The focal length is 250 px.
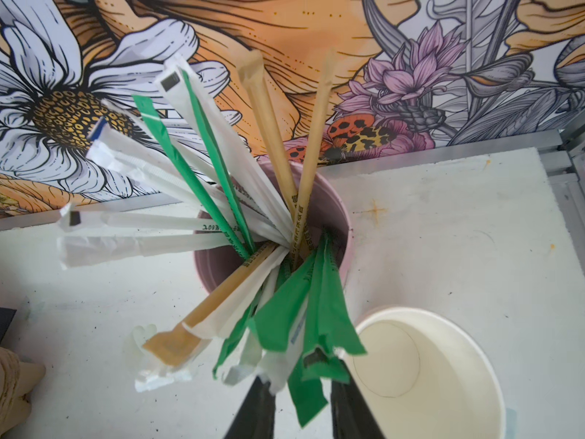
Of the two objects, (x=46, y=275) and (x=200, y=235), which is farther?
(x=46, y=275)

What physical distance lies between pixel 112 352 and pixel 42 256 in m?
0.20

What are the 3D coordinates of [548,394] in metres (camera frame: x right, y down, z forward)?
(0.249, 0.158, 0.219)

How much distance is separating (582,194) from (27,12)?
0.55 meters

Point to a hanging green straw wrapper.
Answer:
(310,342)

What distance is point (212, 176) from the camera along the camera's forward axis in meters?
0.15

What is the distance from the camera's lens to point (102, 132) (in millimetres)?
129

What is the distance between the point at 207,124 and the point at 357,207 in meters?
0.23

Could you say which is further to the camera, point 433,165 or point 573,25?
point 433,165

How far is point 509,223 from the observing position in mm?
272

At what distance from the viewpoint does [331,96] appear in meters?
0.25

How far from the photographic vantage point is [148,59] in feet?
0.69

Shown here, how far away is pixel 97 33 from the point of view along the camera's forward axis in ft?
0.63

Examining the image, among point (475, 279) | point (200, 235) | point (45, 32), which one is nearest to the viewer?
point (200, 235)

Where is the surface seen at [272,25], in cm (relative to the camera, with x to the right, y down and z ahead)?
(-1.4, -13.4, 19.0)

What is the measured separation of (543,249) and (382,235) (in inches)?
6.76

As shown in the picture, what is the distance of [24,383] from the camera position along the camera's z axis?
0.978 feet

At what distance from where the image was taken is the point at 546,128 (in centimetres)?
31.3
